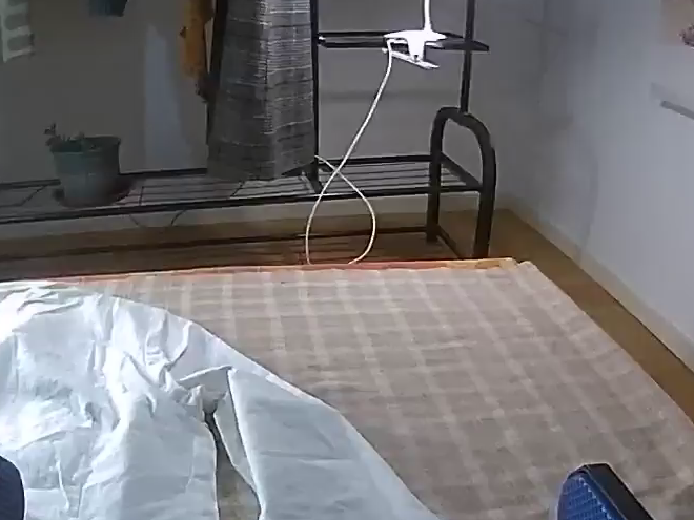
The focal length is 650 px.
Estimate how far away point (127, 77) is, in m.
1.64
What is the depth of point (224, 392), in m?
0.56
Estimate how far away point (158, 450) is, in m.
0.50
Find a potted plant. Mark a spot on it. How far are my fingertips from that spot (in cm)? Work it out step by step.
Where the fingertips would meet: pixel (296, 444), depth ≈ 12.9 cm
Potted plant: pixel (84, 161), depth ≈ 128.4 cm
Forward = object depth - fingertip depth = 128.4 - 12.9 = 115.5 cm
Right of the fingertips ≈ -42.7 cm
Down from the fingertips ≈ -25.3 cm
Distance = sqrt(forward^2 + right^2 + down^2) = sqrt(115.5^2 + (-42.7)^2 + (-25.3)^2) = 125.7 cm
